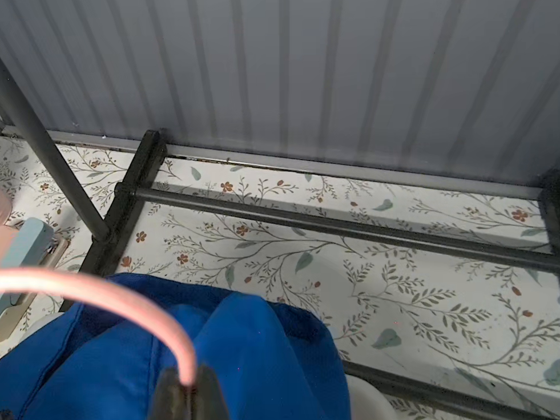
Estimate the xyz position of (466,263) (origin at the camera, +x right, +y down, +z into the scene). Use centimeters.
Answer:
(21.1, 5.5, 52.4)

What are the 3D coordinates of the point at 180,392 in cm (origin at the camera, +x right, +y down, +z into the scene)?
(-2.2, 3.7, 8.4)

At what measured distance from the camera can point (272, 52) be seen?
489 millimetres

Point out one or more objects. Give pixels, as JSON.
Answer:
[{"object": "red-white-blue jacket", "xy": [89, 387]}, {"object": "pink hanger", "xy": [77, 279]}]

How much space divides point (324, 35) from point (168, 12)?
19.8cm

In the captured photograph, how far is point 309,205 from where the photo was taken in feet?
1.85

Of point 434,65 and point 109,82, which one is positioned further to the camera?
point 109,82

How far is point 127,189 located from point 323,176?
29.3 cm

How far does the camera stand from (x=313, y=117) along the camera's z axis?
1.859 ft

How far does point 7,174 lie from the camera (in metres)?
0.59

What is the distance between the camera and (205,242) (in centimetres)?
53.2

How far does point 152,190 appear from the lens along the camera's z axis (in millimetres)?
538

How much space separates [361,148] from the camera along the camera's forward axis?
60.2 cm

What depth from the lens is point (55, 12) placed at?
1.555 feet

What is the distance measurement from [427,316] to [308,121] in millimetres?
272

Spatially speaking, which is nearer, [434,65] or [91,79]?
[434,65]

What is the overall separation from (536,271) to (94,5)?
620mm

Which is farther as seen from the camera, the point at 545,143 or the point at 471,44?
the point at 545,143
